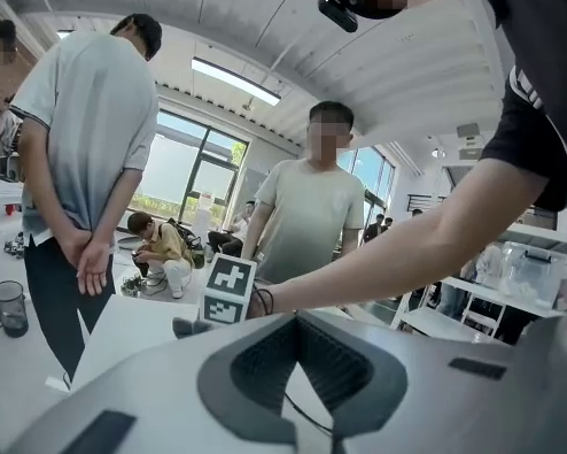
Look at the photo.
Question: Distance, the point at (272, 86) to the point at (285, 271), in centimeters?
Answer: My estimate is 258.5 centimeters.

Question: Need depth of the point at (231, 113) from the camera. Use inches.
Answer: It's about 119.4 inches away.

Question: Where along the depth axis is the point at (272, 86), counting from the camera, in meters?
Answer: Its depth is about 2.094 meters.

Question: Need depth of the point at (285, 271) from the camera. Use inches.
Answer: The depth is 30.9 inches.

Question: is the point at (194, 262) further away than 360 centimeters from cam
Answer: No.

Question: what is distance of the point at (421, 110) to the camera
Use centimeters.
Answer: Approximately 153.4 centimeters.

